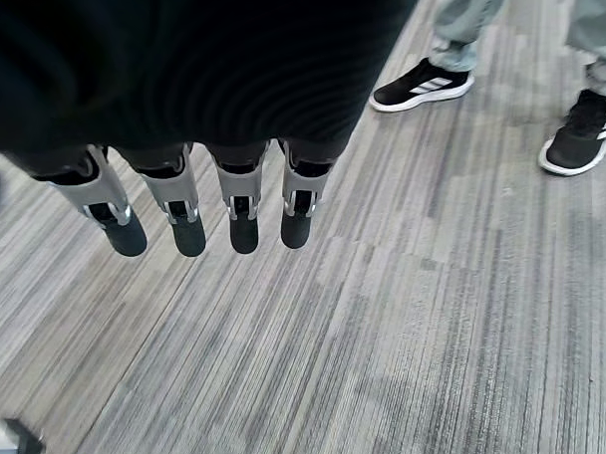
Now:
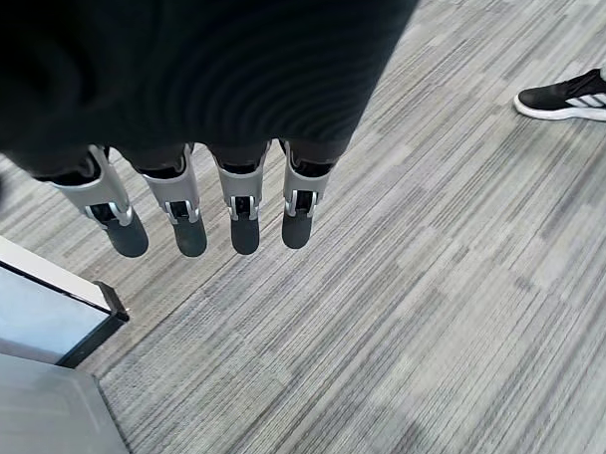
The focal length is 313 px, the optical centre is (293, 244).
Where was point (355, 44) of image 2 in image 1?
on the gripper
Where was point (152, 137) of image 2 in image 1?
on the gripper
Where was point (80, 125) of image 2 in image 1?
on the gripper
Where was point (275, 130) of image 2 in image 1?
on the gripper
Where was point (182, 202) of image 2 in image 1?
on the gripper
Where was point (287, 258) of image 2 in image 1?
[209, 315]
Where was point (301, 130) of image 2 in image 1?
on the gripper
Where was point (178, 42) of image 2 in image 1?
on the gripper
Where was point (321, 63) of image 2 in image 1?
on the gripper
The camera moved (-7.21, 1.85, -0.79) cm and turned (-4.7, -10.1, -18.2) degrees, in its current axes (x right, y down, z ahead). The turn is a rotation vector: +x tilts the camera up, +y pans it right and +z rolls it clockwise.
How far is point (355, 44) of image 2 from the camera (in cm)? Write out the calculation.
In image 1: it moves with the camera, so can't triangulate
Depth by eye: about 5.2 cm
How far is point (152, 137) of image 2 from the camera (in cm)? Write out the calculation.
In image 1: it moves with the camera, so can't triangulate
Depth by eye: about 6.1 cm
